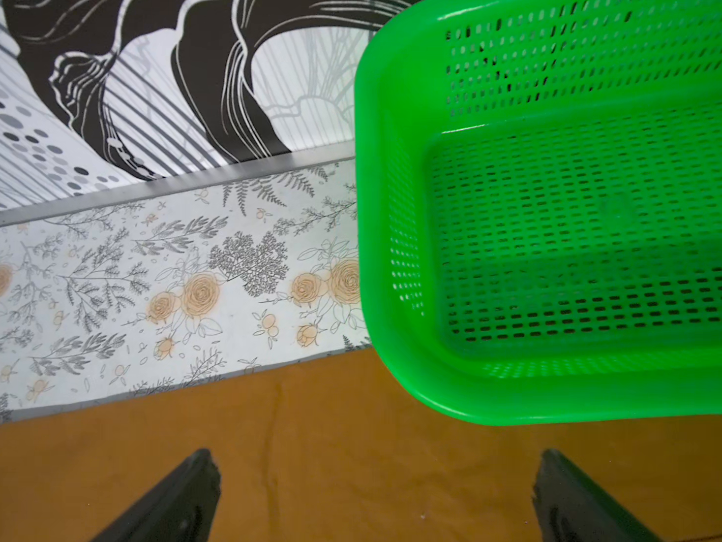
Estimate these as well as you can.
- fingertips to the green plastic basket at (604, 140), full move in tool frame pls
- 19.3 cm right; 6.1 cm up; 24.0 cm forward
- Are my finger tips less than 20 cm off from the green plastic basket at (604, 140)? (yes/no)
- No
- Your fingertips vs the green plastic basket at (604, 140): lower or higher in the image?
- Lower
